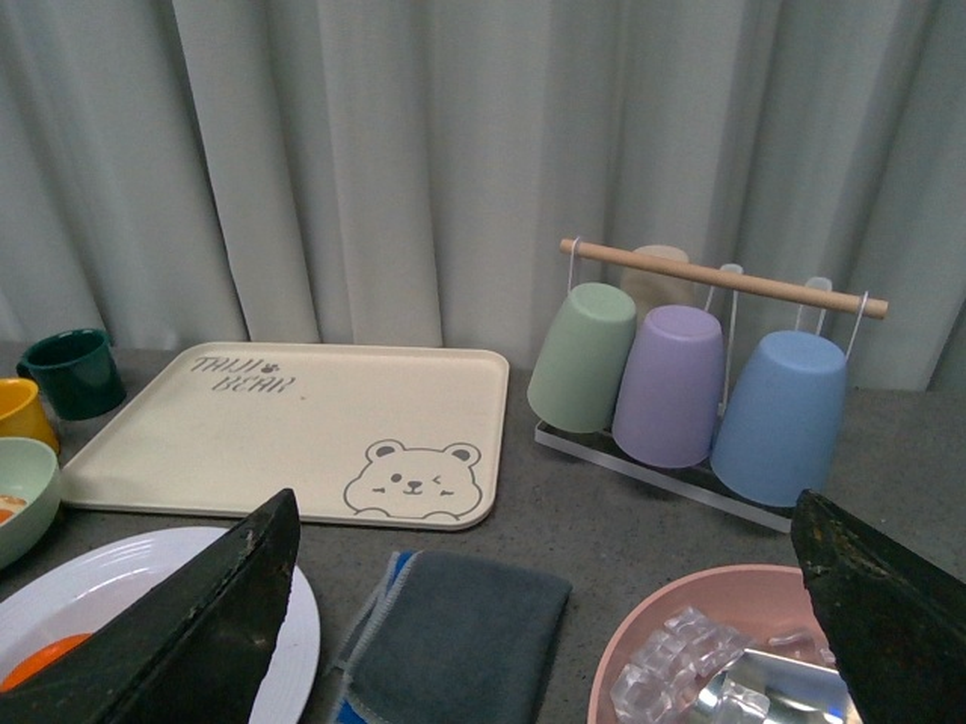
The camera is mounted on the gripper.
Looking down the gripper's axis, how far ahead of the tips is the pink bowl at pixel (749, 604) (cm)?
13.3cm

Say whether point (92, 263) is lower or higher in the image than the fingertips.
higher

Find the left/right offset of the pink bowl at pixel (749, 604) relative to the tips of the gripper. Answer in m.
right 0.131m

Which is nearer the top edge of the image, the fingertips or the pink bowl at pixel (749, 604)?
the fingertips

